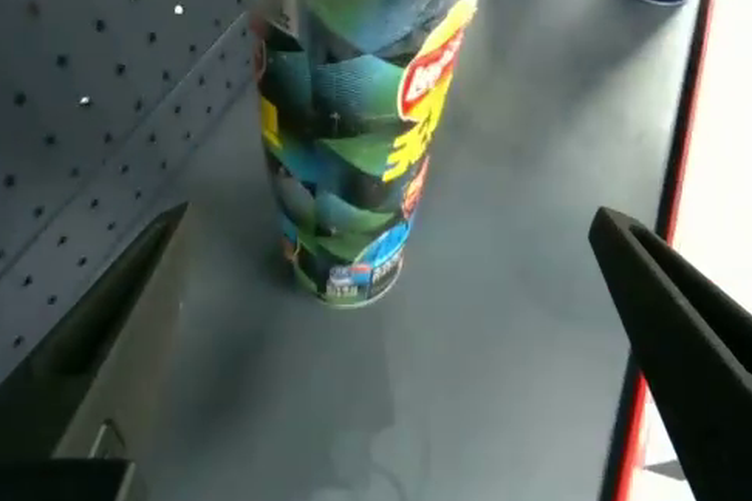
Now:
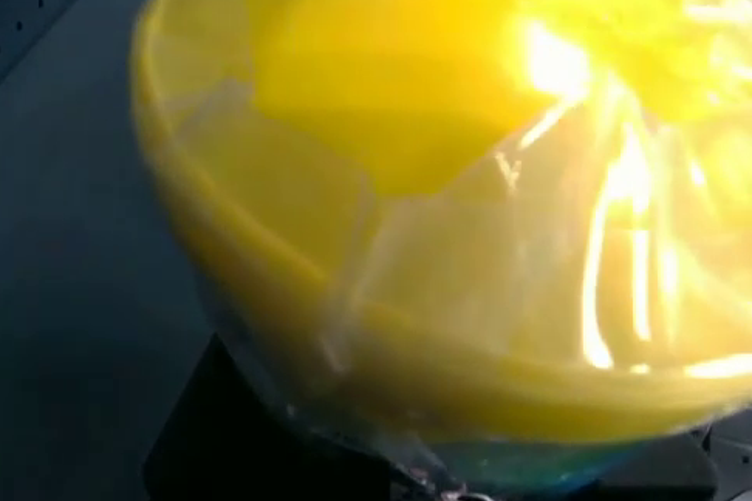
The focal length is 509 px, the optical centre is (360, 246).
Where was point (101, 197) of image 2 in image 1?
hidden
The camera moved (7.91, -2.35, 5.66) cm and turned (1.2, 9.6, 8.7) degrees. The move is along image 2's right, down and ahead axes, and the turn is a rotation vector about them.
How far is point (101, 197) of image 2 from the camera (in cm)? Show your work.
Match in image 1: hidden, so can't triangulate
Depth ≈ 27.6 cm
